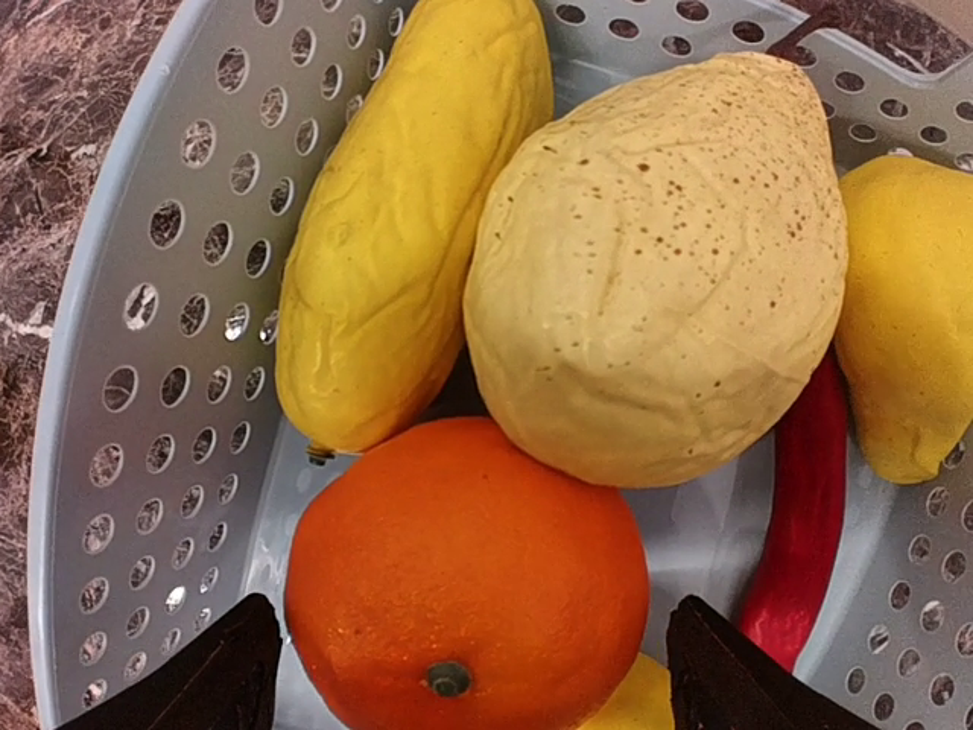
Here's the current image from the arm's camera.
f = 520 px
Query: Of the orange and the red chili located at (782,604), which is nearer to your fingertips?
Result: orange
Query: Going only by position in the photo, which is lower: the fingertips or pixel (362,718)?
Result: pixel (362,718)
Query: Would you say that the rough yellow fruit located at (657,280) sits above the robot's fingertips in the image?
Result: yes
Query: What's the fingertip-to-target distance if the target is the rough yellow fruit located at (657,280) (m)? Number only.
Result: 0.073
